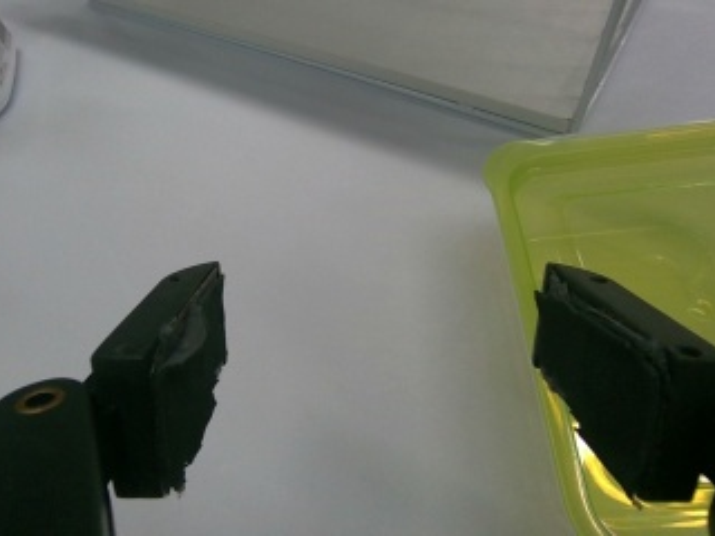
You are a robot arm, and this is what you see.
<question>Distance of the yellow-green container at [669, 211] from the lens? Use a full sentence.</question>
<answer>The distance from the camera to the yellow-green container at [669, 211] is 22.7 cm.</answer>
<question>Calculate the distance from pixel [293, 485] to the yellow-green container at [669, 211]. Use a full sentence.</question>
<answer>From pixel [293, 485] to the yellow-green container at [669, 211] it is 20.5 cm.</answer>
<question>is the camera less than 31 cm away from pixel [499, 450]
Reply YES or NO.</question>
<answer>YES.</answer>
